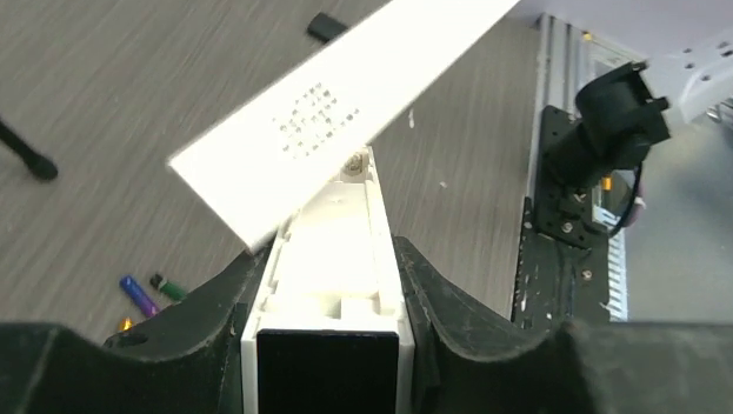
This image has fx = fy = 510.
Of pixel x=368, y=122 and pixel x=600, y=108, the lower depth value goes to pixel x=368, y=122.
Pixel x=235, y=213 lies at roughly twelve centimetres from the camera.
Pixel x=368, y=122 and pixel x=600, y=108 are forty-five centimetres apart.
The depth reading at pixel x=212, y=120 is fifty centimetres.
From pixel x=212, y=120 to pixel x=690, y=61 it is forty-six centimetres.
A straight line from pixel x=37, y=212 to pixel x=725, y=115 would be ninety-three centimetres long.
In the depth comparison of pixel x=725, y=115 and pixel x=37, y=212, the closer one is pixel x=37, y=212.
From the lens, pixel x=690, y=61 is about forty-eight centimetres away.
